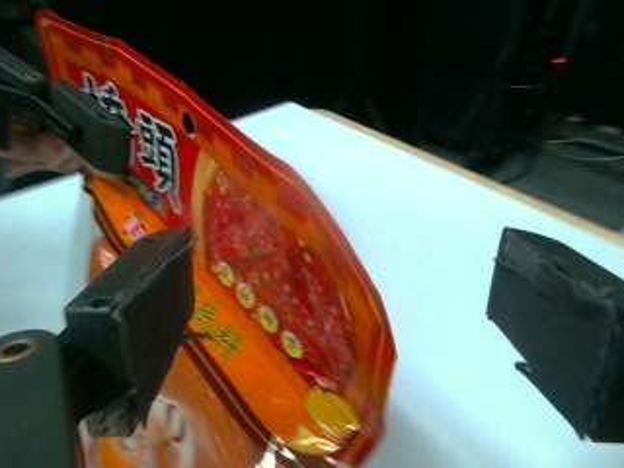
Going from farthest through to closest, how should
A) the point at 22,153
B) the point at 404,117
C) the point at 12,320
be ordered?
1. the point at 404,117
2. the point at 12,320
3. the point at 22,153

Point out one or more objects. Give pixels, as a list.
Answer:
- pouch (268, 272)

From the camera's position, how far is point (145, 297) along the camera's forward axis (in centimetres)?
7.1

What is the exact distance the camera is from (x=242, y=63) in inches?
53.50

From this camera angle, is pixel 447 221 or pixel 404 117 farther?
pixel 404 117

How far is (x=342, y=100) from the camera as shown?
164.9 cm

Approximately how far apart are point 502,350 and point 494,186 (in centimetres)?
24.0

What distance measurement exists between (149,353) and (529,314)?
2.87 inches

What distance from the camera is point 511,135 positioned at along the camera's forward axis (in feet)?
5.507

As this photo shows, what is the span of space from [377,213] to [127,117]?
322 millimetres

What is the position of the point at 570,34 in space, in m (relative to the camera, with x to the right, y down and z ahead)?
(0.790, -0.612, 1.310)

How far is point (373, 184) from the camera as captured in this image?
0.495 meters

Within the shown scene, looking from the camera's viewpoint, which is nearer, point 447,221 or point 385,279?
point 385,279

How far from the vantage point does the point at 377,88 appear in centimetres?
162.5

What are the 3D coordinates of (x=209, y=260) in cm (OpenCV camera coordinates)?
(-3.8, 1.0, 15.6)

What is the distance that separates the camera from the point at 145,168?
0.164m

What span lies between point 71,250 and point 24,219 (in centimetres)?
9.8

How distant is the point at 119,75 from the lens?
149mm
